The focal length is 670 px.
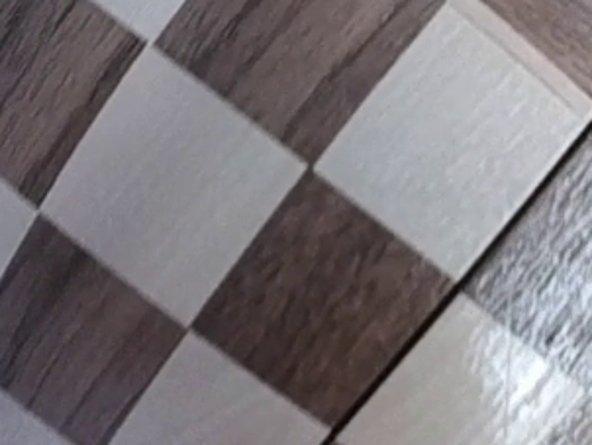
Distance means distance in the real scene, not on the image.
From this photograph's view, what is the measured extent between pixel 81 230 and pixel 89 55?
0.086 feet

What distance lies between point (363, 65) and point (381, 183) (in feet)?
0.056

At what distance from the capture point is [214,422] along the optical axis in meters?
0.104

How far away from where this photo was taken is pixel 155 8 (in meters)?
0.094

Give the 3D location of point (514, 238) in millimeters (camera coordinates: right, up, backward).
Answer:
(32, -2, -95)

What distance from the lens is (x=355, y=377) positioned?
0.101 meters

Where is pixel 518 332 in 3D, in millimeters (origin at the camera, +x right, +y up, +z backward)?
(34, -17, -98)

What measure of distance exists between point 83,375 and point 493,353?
65 millimetres

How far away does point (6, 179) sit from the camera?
0.100 metres

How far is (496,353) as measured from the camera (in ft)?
0.324

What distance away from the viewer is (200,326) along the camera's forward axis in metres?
0.101

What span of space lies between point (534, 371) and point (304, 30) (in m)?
0.062

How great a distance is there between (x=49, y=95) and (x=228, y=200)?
3.2cm

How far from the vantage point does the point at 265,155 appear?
0.096 metres

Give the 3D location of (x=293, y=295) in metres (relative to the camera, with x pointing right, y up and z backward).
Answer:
(0.000, -0.011, -0.099)

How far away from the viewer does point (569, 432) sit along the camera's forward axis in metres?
0.101

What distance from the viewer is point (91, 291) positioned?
0.102m
